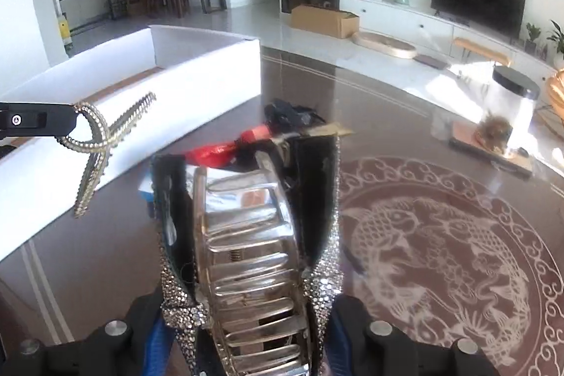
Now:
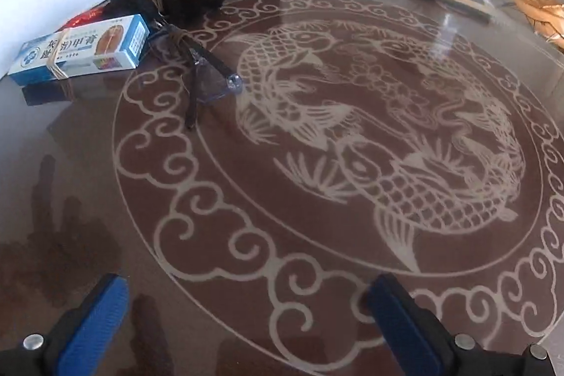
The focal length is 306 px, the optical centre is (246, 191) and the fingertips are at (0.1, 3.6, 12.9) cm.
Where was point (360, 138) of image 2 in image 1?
[428, 314]
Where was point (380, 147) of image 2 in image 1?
[439, 320]
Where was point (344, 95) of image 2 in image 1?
[421, 278]
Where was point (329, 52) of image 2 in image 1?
[414, 234]
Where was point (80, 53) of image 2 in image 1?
[224, 202]
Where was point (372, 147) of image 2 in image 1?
[435, 320]
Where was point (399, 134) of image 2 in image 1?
[451, 309]
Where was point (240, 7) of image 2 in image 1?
[346, 172]
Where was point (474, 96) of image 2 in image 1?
[505, 269]
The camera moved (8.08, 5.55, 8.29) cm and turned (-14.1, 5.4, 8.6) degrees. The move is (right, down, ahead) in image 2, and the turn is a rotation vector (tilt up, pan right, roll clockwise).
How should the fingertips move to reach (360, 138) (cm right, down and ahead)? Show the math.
In image 1: (428, 314)
Lens distortion: too large to triangulate
Estimated depth ≈ 16.0 cm
Right of the camera ≈ 6.3 cm
Down from the camera ≈ -2.9 cm
From the fingertips = (right, down, depth) − fingertips = (6.3, -2.9, 16.0) − (0.1, 3.6, 12.9) = (6.2, -6.5, 3.1) cm
If I closed now, would that point be between the fingertips? no
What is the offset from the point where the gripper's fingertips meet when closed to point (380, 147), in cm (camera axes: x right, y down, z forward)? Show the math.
In image 1: (439, 320)
Lens distortion: too large to triangulate
Estimated depth ≈ 15.5 cm
Right of the camera ≈ 7.3 cm
Down from the camera ≈ -2.4 cm
From the fingertips = (right, down, depth) − fingertips = (7.3, -2.4, 15.5) − (0.1, 3.6, 12.9) = (7.2, -6.0, 2.6) cm
If I closed now, would that point be between the fingertips? no
